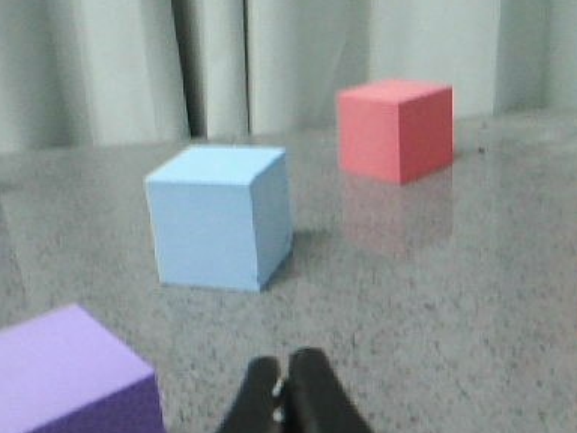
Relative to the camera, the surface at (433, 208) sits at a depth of 48.4 cm.
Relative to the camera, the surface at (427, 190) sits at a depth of 51.5 cm.
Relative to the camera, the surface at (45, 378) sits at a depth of 21.6 cm.
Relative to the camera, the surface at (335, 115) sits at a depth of 72.6 cm.
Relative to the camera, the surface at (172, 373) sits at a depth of 32.4 cm.
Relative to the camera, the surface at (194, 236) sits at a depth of 39.3 cm.
